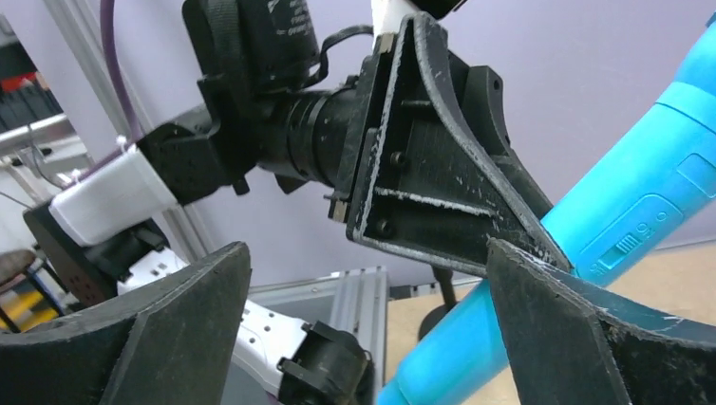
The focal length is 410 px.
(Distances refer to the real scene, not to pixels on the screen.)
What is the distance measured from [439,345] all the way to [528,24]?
49.3 centimetres

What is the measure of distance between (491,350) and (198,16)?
22.7 centimetres

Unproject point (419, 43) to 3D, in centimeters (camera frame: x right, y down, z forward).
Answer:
(2.5, -6.5, 16.6)

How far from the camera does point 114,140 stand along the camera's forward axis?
2.355 feet

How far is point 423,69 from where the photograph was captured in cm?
16.4

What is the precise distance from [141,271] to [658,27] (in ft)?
2.220

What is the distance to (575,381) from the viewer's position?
0.083 m

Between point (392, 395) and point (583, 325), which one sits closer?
point (583, 325)

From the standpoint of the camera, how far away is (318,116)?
0.219 metres

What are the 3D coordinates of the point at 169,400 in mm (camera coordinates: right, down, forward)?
(-40, 42, 87)

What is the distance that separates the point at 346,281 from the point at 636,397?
674 millimetres

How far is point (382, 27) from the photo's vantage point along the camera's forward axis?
195mm

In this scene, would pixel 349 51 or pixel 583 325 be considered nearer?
pixel 583 325

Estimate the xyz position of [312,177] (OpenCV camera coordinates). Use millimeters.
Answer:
(-26, -14, 237)

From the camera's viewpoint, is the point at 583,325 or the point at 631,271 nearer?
the point at 583,325

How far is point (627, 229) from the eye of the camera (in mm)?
129

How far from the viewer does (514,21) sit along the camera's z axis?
52.3 cm

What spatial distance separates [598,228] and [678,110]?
43mm

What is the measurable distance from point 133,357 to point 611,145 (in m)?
0.661

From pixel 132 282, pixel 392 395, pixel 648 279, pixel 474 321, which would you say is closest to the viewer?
pixel 474 321

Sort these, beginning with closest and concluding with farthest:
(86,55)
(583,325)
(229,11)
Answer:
(583,325)
(229,11)
(86,55)

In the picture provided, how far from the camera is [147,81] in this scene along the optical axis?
0.643 metres

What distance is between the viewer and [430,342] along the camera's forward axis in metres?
0.175
